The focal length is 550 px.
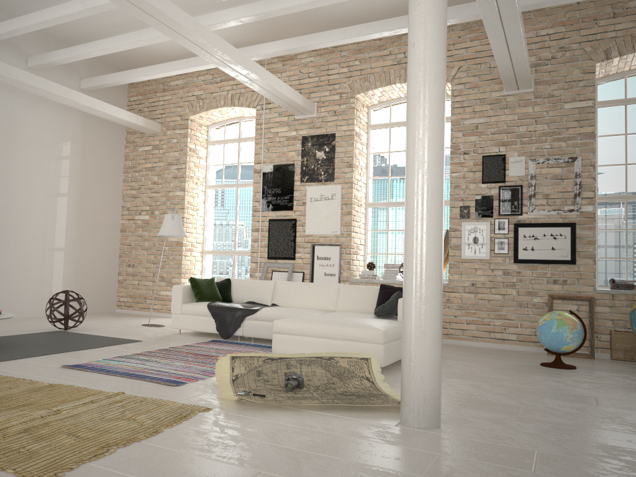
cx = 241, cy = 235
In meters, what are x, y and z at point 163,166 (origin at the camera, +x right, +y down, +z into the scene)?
(-1.50, -1.32, 10.57)

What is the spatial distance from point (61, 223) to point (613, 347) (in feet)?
27.6

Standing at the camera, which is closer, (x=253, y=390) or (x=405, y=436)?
(x=405, y=436)

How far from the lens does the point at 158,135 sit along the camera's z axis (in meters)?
10.7

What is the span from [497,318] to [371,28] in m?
4.23

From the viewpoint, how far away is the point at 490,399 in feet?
13.9

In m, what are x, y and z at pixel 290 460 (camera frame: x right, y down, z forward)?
(0.23, 1.08, 2.67)

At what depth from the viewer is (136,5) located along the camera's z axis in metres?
5.51

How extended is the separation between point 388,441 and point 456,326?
5163 mm

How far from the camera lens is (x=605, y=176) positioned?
7541 millimetres

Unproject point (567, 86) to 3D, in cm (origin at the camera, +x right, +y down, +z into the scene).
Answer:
(426, -195, 724)

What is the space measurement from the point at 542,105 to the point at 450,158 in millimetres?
1315

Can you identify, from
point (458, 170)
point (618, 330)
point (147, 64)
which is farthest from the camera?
point (147, 64)

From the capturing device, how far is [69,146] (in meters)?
9.87

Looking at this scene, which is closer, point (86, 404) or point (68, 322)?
point (86, 404)

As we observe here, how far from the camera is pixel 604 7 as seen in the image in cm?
710

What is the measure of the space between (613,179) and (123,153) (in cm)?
826

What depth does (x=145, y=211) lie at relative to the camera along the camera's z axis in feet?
35.1

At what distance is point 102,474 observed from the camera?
2398 mm

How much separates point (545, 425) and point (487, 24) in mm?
4002

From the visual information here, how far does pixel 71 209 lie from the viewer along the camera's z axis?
32.5 ft

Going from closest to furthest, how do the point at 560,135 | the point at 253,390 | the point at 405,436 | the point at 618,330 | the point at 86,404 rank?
the point at 405,436 < the point at 86,404 < the point at 253,390 < the point at 618,330 < the point at 560,135

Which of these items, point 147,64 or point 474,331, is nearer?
point 474,331
